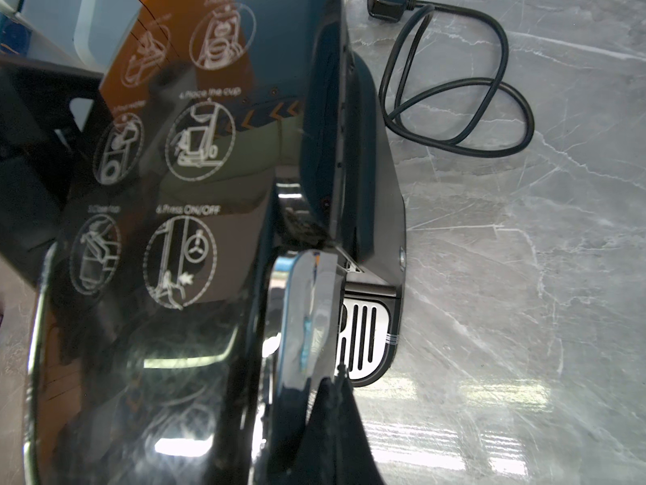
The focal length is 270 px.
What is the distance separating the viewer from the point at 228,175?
0.08 m

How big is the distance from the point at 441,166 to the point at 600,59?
18.1 centimetres

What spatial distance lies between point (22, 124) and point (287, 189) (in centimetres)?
9.3

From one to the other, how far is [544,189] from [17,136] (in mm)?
357

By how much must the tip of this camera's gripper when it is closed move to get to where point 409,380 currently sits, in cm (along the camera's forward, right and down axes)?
(17.2, 8.2, 7.8)

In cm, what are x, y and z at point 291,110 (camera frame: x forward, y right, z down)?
(7.8, -0.9, -3.5)

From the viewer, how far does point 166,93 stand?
0.09 meters

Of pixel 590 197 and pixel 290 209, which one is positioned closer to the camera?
pixel 290 209

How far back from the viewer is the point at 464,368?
25.4cm

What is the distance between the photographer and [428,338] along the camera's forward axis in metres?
0.27

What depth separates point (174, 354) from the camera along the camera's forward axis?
0.239 feet

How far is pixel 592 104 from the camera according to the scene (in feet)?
0.83

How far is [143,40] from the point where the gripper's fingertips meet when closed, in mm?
139

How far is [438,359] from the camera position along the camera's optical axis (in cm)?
26.3

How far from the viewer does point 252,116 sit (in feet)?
0.27

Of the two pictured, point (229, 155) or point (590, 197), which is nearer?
point (229, 155)

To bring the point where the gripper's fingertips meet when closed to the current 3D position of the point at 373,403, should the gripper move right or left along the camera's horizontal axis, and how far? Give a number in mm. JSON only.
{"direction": "right", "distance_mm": 47}

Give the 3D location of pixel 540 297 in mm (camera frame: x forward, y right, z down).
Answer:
(243, 201, 47)

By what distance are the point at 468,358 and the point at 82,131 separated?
30.6 cm

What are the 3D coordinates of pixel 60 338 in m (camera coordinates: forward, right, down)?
(0.087, -0.080, 0.027)

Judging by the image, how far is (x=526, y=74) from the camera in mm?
279

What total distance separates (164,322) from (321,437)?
0.05 m

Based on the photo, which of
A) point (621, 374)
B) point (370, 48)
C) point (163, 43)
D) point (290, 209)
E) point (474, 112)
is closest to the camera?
point (290, 209)

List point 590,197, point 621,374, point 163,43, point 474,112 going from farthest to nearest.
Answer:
1. point 474,112
2. point 590,197
3. point 621,374
4. point 163,43

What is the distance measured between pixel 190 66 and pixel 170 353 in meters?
0.08

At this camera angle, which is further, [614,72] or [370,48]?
[370,48]

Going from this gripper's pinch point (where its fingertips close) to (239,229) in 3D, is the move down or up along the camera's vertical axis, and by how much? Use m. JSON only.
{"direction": "up", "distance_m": 0.052}
